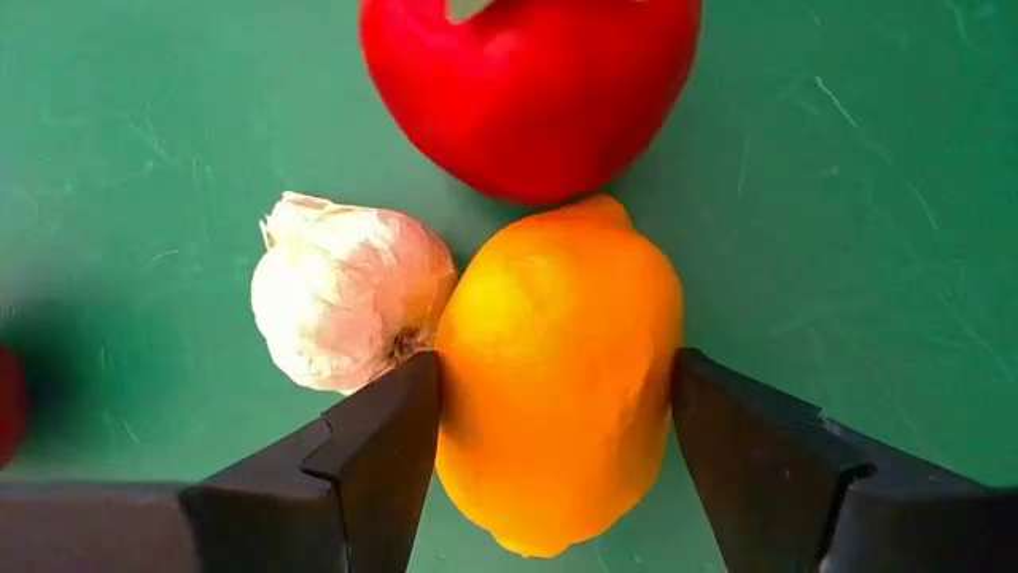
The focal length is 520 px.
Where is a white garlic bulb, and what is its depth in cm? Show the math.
Pixel: (361, 241)
Edges: (333, 389), (367, 207)
Size in the image = √((367 - 333)² + (389 - 207)²) = 185 px
Actual size ≈ 4.0 cm
Depth = focal length × actual size / size in the image = 520 × 4.0 / 185 = 11.2 cm
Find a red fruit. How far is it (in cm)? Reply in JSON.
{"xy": [575, 116], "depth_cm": 8.5}
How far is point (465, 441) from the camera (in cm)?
10.4
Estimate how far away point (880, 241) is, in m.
0.13
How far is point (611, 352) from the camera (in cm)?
9.8
